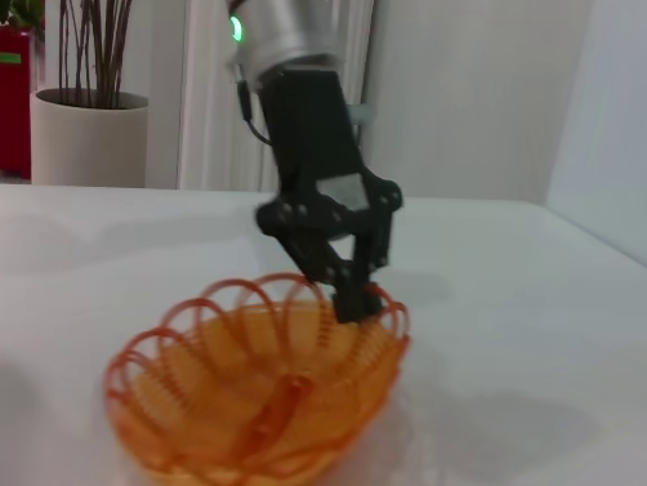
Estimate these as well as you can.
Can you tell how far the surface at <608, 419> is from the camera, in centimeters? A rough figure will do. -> about 43 cm
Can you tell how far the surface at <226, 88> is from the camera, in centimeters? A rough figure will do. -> about 183 cm
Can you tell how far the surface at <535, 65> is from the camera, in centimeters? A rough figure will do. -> about 115 cm
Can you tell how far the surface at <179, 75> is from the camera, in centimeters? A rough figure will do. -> about 190 cm
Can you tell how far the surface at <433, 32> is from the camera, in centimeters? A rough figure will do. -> about 151 cm
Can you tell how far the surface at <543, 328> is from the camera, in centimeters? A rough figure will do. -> about 54 cm
